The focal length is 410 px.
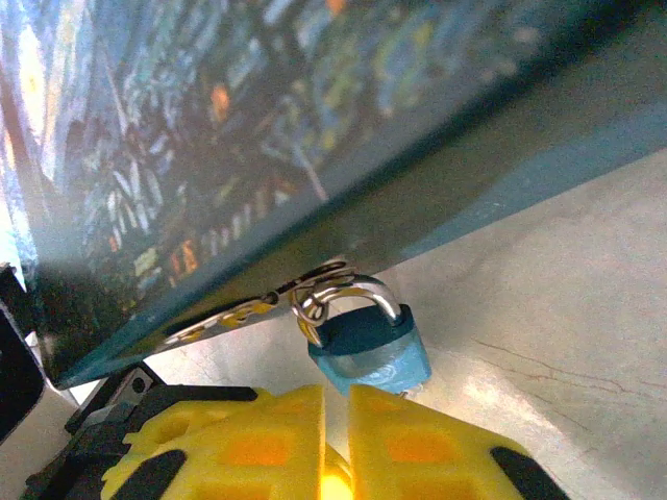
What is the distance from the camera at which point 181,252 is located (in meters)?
0.054

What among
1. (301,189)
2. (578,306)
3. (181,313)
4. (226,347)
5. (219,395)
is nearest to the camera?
(301,189)

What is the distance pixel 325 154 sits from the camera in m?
0.037

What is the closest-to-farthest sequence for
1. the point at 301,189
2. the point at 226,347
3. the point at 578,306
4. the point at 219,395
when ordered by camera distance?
the point at 301,189, the point at 578,306, the point at 219,395, the point at 226,347

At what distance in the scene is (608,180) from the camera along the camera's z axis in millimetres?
79

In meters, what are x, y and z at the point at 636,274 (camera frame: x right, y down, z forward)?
(0.059, 0.004, 0.078)

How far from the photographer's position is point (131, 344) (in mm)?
72

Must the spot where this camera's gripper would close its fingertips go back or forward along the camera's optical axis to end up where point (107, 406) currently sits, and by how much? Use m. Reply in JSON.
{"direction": "forward", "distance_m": 0.049}

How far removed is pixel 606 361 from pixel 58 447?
17.6 cm

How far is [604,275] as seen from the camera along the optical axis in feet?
0.268

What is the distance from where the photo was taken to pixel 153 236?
58 mm

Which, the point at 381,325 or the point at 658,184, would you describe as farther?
the point at 381,325

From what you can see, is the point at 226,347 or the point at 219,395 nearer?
the point at 219,395

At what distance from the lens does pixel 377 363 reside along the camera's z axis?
9.7cm

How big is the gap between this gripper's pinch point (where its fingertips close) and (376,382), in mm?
13

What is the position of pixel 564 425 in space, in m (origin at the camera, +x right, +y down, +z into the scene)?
(0.052, 0.039, 0.090)

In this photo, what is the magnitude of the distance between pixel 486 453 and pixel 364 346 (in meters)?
0.039

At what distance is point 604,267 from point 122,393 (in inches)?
6.41

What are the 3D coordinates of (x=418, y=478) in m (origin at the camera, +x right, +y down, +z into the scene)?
(0.013, 0.032, 0.058)

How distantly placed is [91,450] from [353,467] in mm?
97

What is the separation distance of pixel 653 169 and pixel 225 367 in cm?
17.6

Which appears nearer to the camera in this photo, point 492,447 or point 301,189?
point 301,189

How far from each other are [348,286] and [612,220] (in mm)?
55

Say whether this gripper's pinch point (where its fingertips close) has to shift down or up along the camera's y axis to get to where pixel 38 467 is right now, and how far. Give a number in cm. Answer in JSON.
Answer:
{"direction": "down", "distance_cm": 4.0}

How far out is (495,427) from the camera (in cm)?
10.2

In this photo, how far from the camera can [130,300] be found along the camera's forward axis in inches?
2.61

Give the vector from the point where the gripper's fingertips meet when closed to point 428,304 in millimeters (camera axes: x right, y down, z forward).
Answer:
(26, -21, 19)
